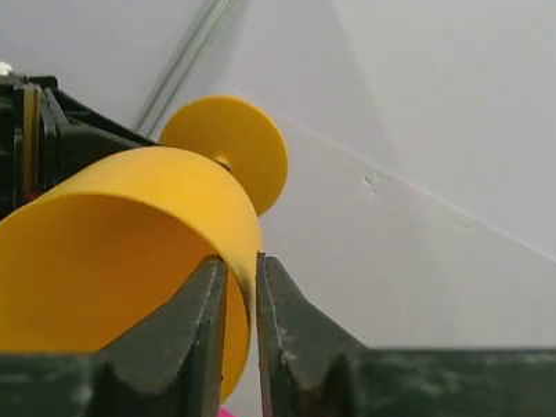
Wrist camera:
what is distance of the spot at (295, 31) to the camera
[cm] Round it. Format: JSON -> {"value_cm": 82}
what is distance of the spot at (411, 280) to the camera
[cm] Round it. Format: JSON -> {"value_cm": 68}
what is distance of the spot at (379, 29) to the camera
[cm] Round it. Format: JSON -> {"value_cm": 77}
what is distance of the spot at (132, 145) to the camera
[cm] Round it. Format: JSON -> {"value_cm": 25}
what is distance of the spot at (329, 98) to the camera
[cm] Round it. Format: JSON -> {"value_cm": 78}
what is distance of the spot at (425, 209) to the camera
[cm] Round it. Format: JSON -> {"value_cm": 70}
